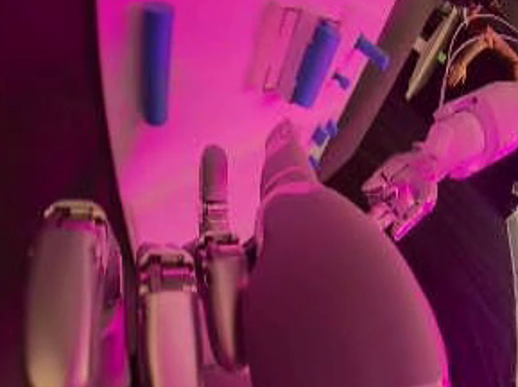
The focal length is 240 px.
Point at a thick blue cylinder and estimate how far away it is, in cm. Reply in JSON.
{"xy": [156, 15], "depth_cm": 8.2}
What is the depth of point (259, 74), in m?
0.174
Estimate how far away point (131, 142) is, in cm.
12.8
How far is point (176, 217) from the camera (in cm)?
20.9
